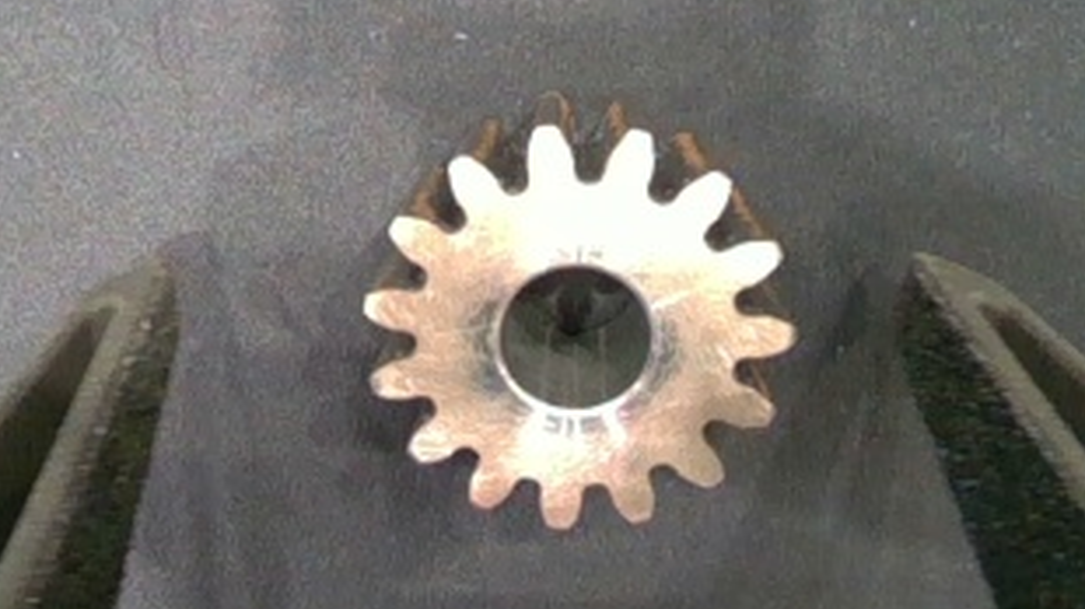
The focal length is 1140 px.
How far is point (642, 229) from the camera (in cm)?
11.0
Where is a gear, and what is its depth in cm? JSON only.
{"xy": [600, 225], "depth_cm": 11.0}
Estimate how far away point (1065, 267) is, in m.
0.127
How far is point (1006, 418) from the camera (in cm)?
9.7
